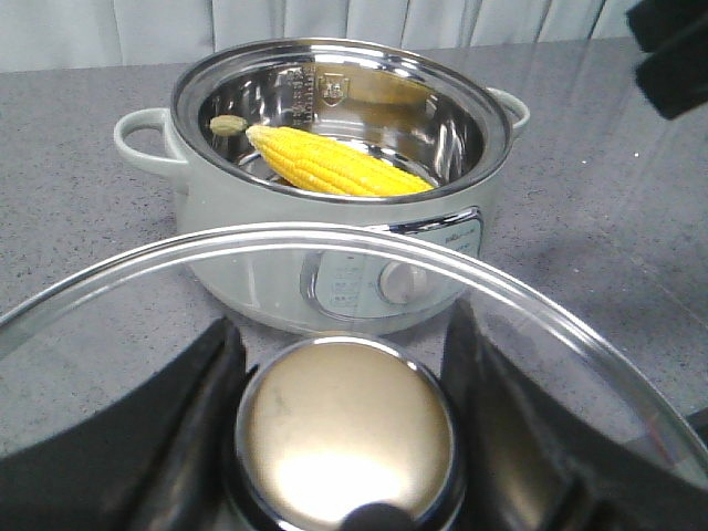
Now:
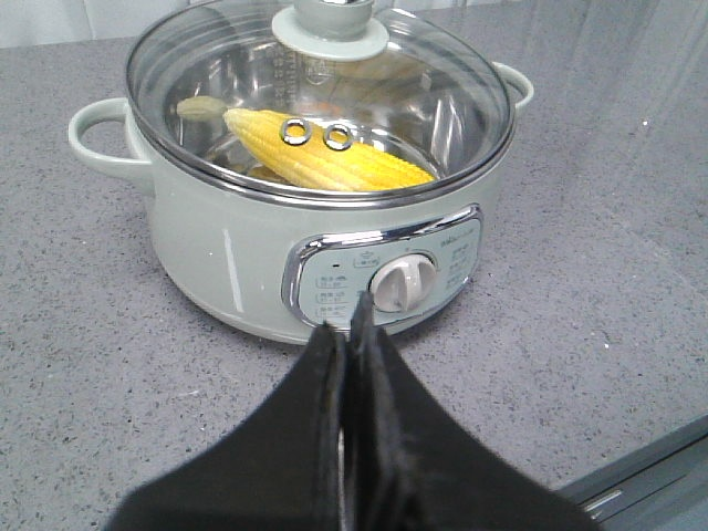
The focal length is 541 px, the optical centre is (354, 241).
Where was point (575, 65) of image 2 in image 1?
[572, 102]
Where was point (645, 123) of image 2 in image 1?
[637, 155]
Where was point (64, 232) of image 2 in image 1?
[95, 232]
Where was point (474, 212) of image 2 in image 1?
[474, 214]
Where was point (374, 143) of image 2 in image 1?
[383, 160]
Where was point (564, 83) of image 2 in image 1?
[561, 117]
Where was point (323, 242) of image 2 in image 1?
hidden
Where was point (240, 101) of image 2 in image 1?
[266, 120]
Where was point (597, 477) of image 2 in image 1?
hidden
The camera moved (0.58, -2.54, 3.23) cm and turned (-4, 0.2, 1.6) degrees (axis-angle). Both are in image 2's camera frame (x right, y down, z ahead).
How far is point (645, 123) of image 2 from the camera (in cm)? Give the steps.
In image 1: (637, 155)
Lens distortion: small
Corrected for the turn = (637, 155) rotated by (4, -0.2, -1.6) degrees = (636, 108)
Shift in y = 108 - 123 = -15 px
Pixels from centre = 108 - 241 = -133 px
Depth = (focal length * move down - pixels from centre * move ahead) / shift = (541 * (-2.54) - (-133) * 3.23) / (-15) = (-1374.14 - (-429.59)) / (-15) = -944.55 / (-15) = 63.0 cm
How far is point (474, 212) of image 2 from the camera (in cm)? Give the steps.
In image 1: (474, 214)
Lens distortion: small
Corrected for the turn = (474, 214) rotated by (4, -0.2, -1.6) degrees = (471, 173)
Shift in y = 173 - 212 = -39 px
Pixels from centre = 173 - 241 = -68 px
Depth = (focal length * move down - pixels from centre * move ahead) / shift = (541 * (-2.54) - (-68) * 3.23) / (-39) = (-1374.14 - (-219.64)) / (-39) = -1154.5 / (-39) = 29.6 cm
